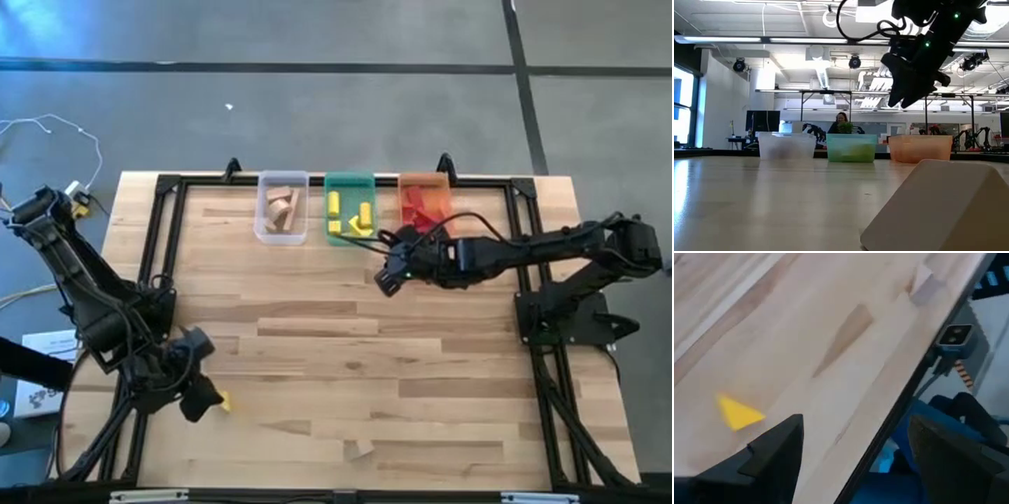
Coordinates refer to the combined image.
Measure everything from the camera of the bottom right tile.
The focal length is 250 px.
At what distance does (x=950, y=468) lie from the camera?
0.245 ft

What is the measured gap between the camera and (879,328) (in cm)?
32.0

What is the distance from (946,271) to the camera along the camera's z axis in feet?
1.283

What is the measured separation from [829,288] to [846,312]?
32mm

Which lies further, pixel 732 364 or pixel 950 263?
pixel 950 263

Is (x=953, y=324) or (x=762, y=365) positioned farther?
(x=953, y=324)

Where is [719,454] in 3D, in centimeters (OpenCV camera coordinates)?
(-11.0, 6.8, 21.9)

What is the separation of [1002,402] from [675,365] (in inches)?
95.14

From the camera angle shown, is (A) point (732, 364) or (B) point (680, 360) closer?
(B) point (680, 360)

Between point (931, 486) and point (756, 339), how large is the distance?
19.8 centimetres

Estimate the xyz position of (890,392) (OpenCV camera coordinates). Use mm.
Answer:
(66, 18, 337)

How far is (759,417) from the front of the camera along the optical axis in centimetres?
20.8

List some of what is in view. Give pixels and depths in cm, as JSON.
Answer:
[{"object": "yellow wedge", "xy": [739, 412], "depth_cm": 19.9}]

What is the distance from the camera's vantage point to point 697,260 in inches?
7.94

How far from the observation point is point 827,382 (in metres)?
0.280

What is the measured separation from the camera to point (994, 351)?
6.934ft

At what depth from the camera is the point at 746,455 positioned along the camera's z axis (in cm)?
6.8

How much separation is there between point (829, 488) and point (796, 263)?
250 millimetres
